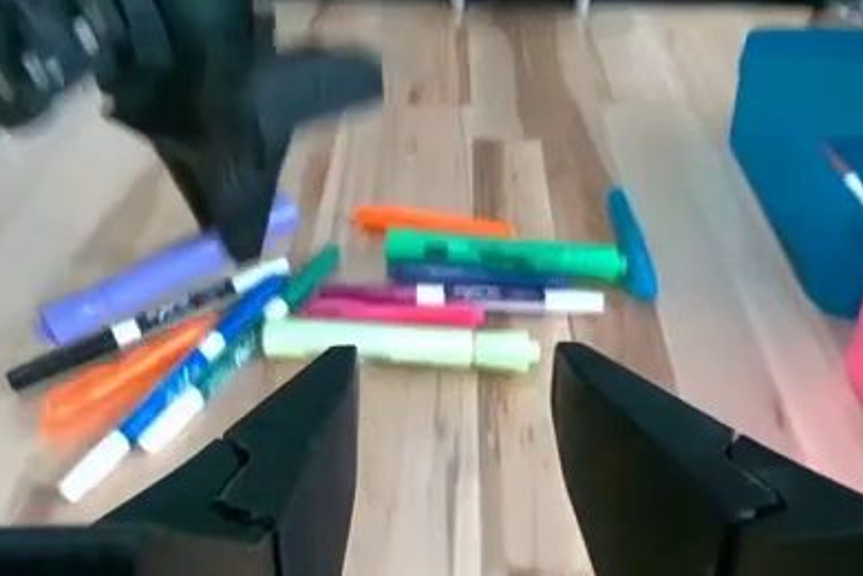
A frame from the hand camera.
Would the gripper still be short of the green marker near (561, 259) after advancing 10 cm in the direction it points? Yes or no? -> Yes.
Distance of the red pen near (325, 307) from the lens? No need to be exact. Reply in plain English. -> Roughly 34 cm.
How far should you strafe to line up with the green marker near (561, 259)? No need to be exact. Reply in plain English. -> About 7 cm to the right.
Along the tool's pointing axis, how far past the tip is the purple marker near (193, 259)? No need to be exact. Reply in plain English. -> 24 cm.
In this wrist-cam shot, is the purple marker near (193, 259) on the left or the right side of the fingers? Reply in plain English. -> My answer: left.
